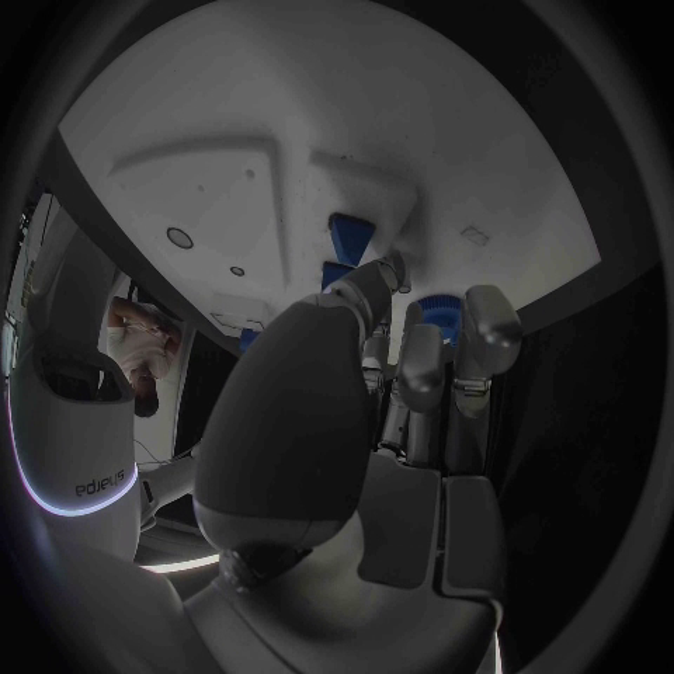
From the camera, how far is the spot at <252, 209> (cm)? It's 8.7 cm away.
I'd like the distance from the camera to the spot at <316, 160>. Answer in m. I'd estimate 0.069 m.
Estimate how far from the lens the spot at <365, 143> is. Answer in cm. That's 6.4 cm.
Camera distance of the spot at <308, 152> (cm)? The depth is 6.9 cm.
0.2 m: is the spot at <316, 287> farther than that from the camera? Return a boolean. false
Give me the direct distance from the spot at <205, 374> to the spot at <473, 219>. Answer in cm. Roughly 173.8 cm in a straight line.
